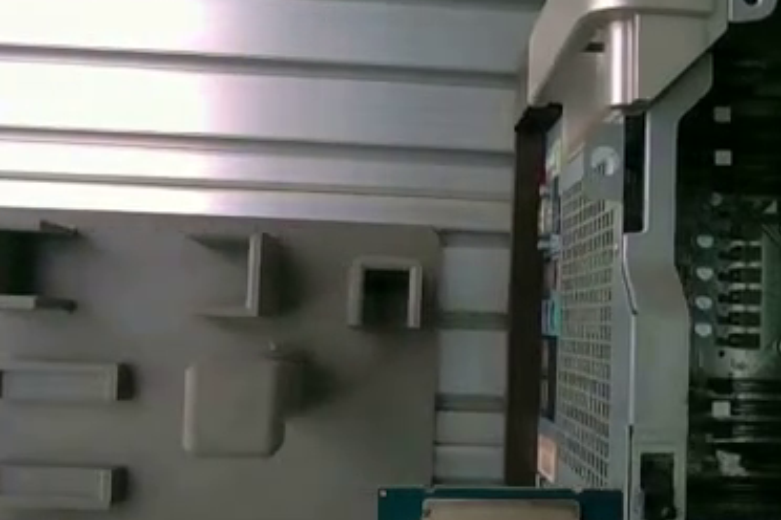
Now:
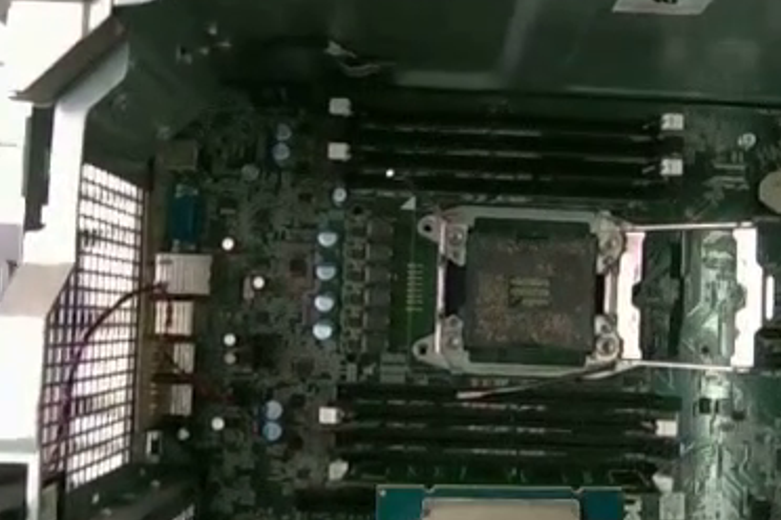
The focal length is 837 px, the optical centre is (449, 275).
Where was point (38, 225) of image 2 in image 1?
[636, 227]
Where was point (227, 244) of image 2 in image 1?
hidden
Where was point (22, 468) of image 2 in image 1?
[668, 458]
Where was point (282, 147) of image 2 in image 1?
hidden
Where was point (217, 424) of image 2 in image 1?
hidden
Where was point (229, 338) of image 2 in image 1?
hidden
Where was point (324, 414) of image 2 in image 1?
[717, 407]
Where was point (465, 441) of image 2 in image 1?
out of view
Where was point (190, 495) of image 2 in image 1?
hidden
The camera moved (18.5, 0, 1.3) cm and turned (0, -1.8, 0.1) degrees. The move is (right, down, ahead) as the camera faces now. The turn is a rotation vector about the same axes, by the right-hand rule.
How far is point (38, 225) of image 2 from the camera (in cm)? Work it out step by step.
In image 1: (636, 227)
Lens distortion: small
Corrected for the turn = (636, 227) rotated by (0, 1.8, -0.1) degrees = (664, 226)
Disparity in x = 664 − 38 = 626 px
Pixels from centre = 664 − 449 = 215 px
Depth = (focal length × move right − pixels from centre × move ahead) ÷ disparity = (837 × 18.5 − 215 × 1.3) ÷ 626 = (15484.5 − 279.5) ÷ 626 = 15205 ÷ 626 = 24.3 cm
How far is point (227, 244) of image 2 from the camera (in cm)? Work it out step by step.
In image 1: hidden, so can't triangulate
Depth ≈ 36.5 cm
